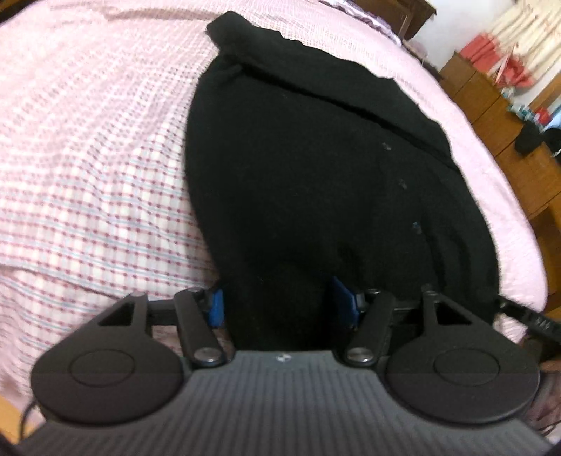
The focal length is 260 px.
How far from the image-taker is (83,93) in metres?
0.148

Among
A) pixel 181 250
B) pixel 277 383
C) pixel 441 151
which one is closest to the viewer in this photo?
pixel 277 383

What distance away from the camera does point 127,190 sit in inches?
4.88

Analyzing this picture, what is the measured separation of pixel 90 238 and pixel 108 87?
14.6 cm

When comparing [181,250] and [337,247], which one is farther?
[337,247]

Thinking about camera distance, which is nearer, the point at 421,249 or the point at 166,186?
the point at 166,186

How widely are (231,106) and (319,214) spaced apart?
11.3 cm

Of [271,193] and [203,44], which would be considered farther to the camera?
[203,44]

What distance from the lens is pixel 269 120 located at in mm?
211

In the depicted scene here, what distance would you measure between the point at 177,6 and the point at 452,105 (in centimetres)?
118.0

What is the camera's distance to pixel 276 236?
0.486 feet

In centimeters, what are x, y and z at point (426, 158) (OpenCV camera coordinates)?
(20.9, -8.5, 33.7)

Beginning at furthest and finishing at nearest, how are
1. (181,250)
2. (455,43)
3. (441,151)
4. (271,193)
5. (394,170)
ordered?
(455,43)
(441,151)
(394,170)
(271,193)
(181,250)

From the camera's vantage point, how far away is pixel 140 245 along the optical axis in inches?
4.58

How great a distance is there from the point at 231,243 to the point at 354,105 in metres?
0.259

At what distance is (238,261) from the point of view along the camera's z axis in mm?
133

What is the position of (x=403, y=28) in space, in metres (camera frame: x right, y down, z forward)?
(1.006, -1.589, 1.607)

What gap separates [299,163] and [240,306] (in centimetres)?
11.6

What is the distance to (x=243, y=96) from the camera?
0.704 ft

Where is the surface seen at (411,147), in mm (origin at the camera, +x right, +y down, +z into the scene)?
(180, -98, 330)

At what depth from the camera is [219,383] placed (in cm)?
5.1

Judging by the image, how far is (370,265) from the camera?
6.70 inches

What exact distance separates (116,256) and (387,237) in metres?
0.184
